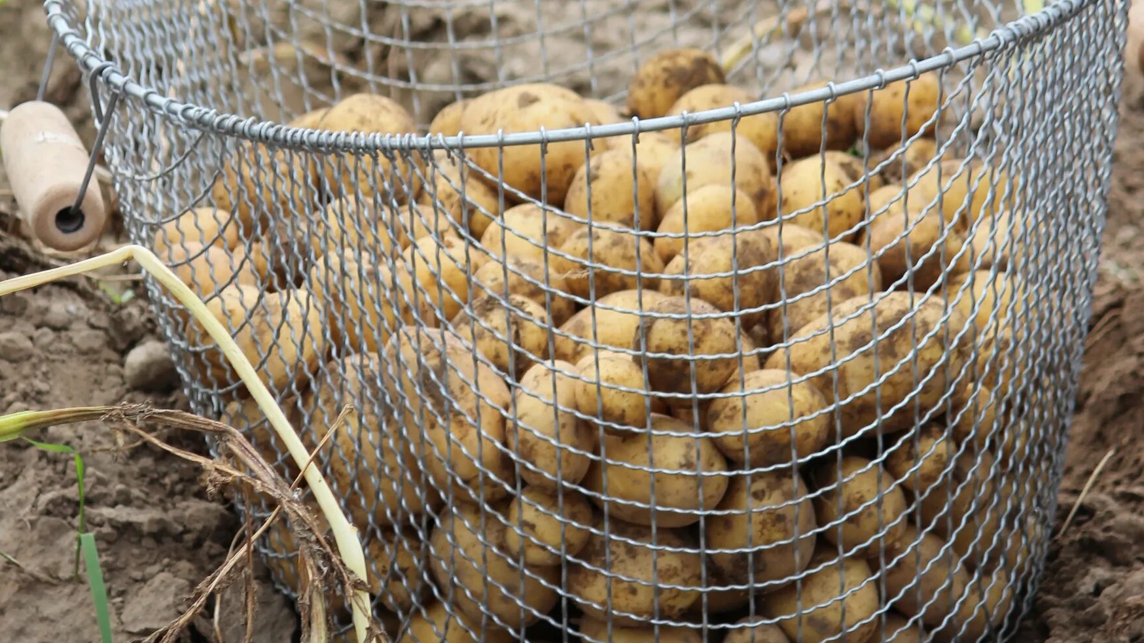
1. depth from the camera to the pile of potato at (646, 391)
1.023 m
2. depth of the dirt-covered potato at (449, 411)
1.062 m
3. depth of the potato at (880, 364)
1.066 m
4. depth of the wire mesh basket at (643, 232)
1.096 m
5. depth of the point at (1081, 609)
1.163 m
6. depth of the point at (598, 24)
1.579 m
